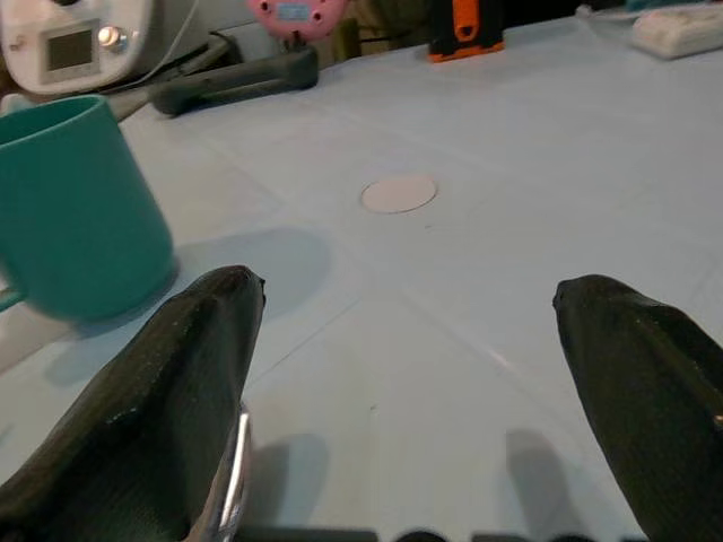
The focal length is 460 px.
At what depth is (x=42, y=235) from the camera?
0.196 m

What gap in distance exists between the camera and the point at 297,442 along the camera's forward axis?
0.527 feet

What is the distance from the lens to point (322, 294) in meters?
0.225

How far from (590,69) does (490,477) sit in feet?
1.266

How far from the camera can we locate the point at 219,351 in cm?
7.8

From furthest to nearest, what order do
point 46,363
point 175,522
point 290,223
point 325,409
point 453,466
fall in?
point 290,223 > point 46,363 > point 325,409 > point 453,466 > point 175,522

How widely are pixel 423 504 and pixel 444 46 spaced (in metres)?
0.471

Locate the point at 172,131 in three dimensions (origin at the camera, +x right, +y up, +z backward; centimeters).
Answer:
(-20.6, 14.6, -50.2)

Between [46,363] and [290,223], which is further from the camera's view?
[290,223]

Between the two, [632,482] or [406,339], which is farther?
[406,339]

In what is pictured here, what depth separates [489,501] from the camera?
133 mm

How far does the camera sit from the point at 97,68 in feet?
2.256

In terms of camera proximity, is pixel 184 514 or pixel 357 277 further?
pixel 357 277

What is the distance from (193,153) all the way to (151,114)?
20.7cm

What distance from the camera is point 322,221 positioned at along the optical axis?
28.1 centimetres

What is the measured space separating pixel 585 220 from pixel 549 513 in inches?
5.87

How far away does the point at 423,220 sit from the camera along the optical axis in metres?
0.258

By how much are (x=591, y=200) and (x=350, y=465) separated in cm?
18.4

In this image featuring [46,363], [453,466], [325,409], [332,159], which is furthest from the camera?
[332,159]

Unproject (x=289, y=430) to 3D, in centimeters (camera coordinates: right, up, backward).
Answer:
(-2.5, -6.0, -16.5)

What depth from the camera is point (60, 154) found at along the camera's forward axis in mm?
187

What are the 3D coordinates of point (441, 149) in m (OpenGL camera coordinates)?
(0.058, 0.082, -0.326)

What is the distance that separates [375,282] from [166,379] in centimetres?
16.5
